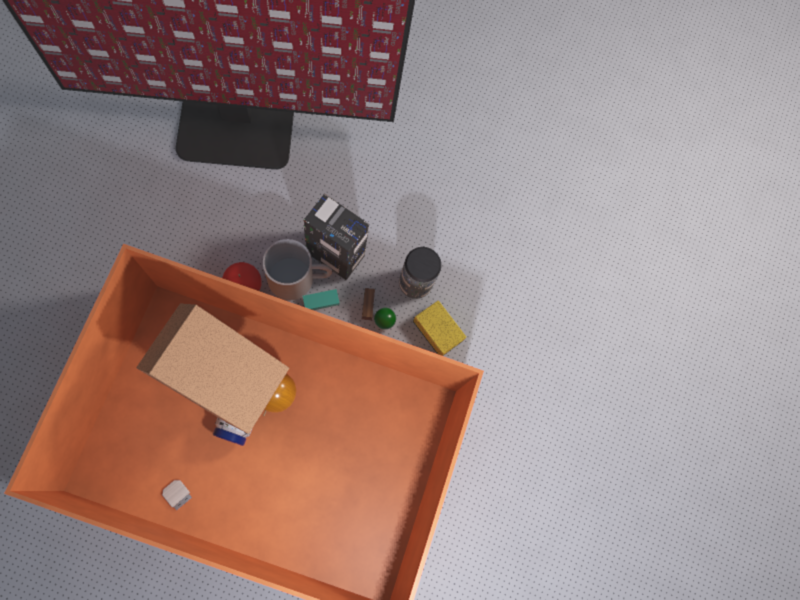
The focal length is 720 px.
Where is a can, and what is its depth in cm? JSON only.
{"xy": [419, 272], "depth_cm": 126.9}
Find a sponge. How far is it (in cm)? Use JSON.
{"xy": [439, 328], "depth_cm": 133.6}
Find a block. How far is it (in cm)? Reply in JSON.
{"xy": [368, 304], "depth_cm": 134.6}
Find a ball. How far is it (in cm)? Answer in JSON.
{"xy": [385, 318], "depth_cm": 132.6}
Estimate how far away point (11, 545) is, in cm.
120.8
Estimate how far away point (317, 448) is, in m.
1.292
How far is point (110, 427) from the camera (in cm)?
126.8
